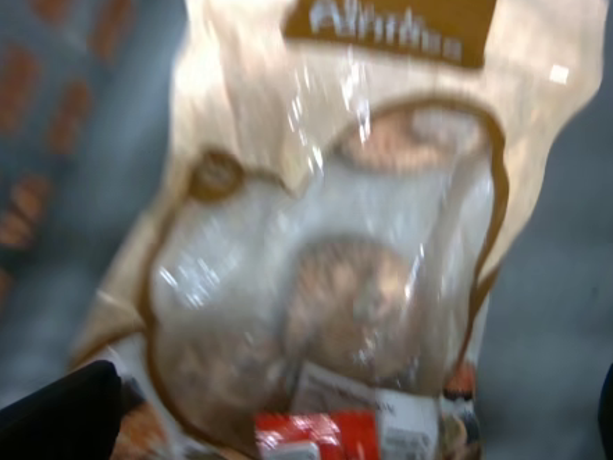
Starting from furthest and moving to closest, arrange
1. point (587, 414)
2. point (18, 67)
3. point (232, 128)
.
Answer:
point (232, 128)
point (18, 67)
point (587, 414)

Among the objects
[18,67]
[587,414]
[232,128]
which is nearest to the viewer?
[587,414]

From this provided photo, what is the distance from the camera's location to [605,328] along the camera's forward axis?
0.158m

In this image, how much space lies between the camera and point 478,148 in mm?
161

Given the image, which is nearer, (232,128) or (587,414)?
(587,414)

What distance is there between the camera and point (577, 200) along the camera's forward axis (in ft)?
0.534

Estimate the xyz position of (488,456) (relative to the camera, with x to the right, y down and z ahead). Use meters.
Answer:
(0.069, 0.085, 0.163)

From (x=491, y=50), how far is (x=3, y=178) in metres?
0.175

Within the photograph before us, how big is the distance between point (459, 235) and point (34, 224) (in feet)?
0.510

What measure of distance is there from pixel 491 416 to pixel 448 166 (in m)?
0.096

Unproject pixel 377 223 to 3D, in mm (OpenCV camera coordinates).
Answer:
(26, -3, 165)

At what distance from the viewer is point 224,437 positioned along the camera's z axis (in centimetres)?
15.1

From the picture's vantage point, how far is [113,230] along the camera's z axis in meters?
0.184

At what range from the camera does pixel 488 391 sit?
0.164 m

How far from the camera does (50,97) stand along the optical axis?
15.9 centimetres

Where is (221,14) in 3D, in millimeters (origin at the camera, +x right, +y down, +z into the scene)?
(-32, -82, 175)

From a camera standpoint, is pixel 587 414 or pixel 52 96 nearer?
pixel 587 414

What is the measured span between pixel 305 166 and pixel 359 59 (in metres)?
0.044

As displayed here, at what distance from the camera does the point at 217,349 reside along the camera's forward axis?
16.1 cm

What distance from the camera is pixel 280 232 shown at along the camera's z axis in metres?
0.168

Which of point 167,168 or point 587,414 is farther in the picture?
point 167,168

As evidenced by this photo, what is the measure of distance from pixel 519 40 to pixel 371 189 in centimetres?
8.1
